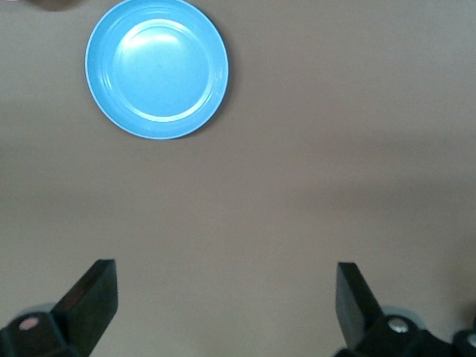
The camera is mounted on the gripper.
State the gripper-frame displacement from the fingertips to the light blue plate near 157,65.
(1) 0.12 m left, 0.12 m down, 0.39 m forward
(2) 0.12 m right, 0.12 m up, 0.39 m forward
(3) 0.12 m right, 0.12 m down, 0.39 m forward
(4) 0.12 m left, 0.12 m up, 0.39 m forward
4
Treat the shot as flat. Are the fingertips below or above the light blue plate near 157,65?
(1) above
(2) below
2
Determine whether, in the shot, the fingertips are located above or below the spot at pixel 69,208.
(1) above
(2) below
2
